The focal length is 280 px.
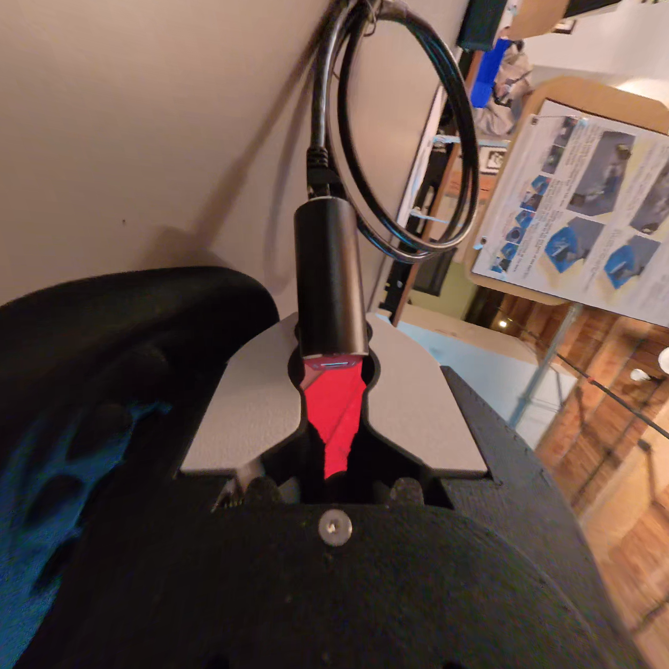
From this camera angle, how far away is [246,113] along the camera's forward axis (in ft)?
0.327

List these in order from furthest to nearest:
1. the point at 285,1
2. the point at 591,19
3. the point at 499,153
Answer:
the point at 591,19
the point at 499,153
the point at 285,1

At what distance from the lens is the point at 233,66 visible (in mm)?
88

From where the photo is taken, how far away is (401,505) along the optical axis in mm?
56

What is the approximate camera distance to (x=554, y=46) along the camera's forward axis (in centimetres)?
342.0

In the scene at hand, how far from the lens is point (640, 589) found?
248.6 centimetres

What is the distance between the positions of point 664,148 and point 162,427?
779 mm

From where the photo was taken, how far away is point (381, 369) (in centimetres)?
9.3

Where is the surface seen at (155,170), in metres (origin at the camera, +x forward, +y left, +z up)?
(0.076, 0.049, 0.044)

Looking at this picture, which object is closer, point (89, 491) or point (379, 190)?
point (89, 491)

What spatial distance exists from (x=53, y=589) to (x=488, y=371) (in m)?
5.276

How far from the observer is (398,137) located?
0.325 metres

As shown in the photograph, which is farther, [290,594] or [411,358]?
[411,358]

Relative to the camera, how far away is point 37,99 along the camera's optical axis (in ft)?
0.169

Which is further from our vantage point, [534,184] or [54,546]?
[534,184]

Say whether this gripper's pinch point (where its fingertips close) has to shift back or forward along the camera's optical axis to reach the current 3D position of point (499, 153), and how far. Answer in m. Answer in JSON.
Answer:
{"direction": "forward", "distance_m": 2.282}

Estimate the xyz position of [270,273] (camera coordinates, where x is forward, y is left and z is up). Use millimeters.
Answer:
(154, 35, 34)

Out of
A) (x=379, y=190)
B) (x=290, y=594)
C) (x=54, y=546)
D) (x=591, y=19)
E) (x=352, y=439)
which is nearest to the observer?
(x=290, y=594)

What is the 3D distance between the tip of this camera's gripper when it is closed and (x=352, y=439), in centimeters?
12.5

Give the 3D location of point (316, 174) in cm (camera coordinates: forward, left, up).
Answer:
(11.0, 0.7, 6.2)

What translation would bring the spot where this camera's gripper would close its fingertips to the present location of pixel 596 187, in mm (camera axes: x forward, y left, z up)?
(340, -452, 246)

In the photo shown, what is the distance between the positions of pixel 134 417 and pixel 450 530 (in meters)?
0.079

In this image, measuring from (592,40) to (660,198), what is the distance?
4958 millimetres

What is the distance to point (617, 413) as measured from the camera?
334.2cm

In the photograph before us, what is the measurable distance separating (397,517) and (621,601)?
174.13 inches

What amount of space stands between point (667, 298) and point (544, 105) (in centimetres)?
45.0

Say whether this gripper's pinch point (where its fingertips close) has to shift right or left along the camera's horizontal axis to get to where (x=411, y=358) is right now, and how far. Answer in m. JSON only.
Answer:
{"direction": "right", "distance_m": 0.027}
